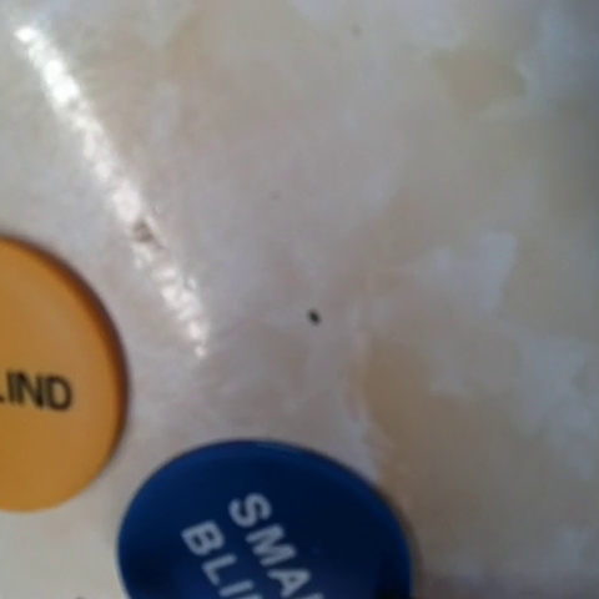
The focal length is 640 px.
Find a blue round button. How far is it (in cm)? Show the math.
Pixel: (238, 518)
Edge pixels: (125, 520), (397, 520)
Size in the image = 397 − 125 = 272 px
Actual size ≈ 4.3 cm
Distance from the camera = focal length × actual size / size in the image = 640 × 4.3 / 272 = 10.1 cm
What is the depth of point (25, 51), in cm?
8.8
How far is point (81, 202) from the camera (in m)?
0.091
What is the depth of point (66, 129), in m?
0.089
